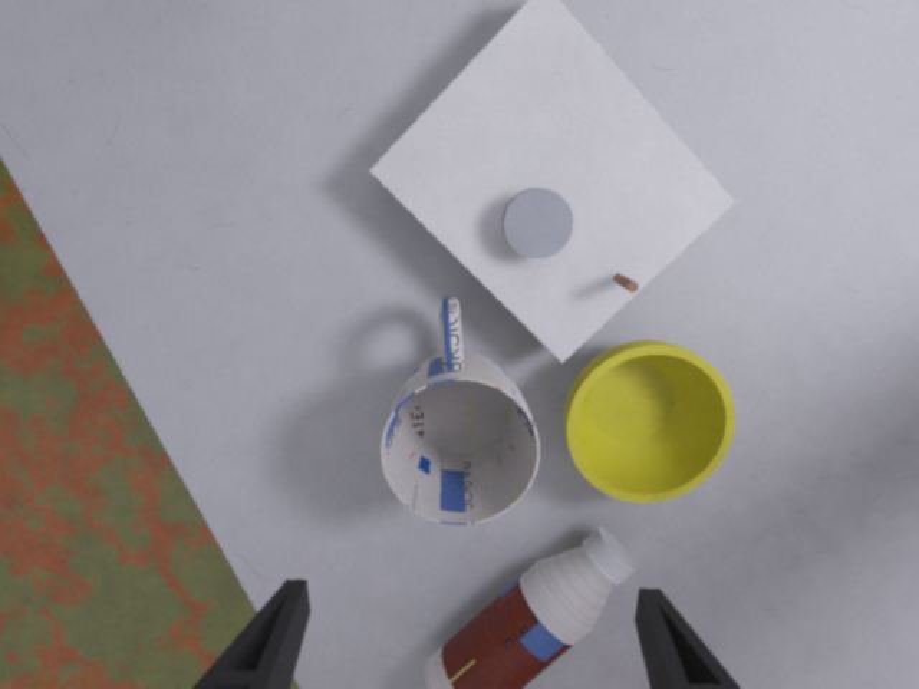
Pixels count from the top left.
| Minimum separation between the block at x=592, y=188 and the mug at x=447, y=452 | 14 mm |
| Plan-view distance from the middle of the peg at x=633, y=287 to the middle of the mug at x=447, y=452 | 108 mm |
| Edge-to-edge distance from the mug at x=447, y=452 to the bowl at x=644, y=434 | 20 mm |
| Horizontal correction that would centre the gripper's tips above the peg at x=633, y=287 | 86 mm |
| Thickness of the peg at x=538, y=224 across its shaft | 32 mm |
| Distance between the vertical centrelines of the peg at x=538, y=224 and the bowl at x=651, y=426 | 121 mm |
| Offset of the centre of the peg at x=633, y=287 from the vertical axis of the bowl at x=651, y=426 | 78 mm |
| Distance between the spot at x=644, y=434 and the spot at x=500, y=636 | 140 mm |
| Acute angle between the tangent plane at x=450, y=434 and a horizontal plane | 0° |
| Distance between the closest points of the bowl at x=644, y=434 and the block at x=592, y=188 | 12 mm |
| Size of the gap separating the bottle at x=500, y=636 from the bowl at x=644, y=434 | 30 mm |
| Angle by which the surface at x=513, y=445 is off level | 84° |
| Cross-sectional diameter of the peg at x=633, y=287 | 5 mm |
